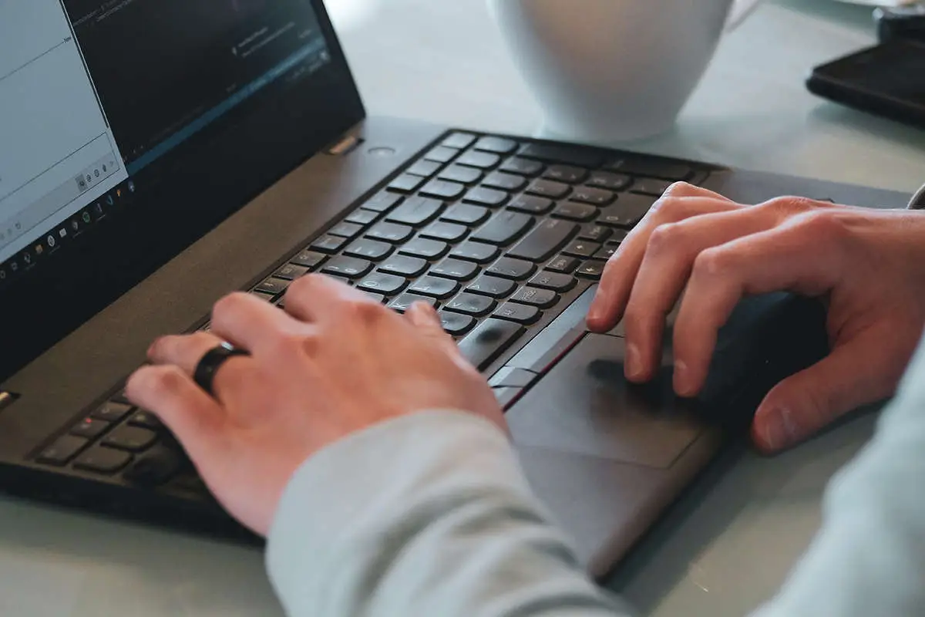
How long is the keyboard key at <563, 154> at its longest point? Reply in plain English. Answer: The actual length of the keyboard key at <563, 154> is close to 0.033 meters.
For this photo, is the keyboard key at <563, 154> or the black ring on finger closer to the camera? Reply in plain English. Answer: Comparing the keyboard key at <563, 154> with the black ring on finger, the nearer to the camera is the black ring on finger.
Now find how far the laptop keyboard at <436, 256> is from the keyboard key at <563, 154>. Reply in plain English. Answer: The distance from the keyboard key at <563, 154> to the laptop keyboard at <436, 256> is 0.091 meters.
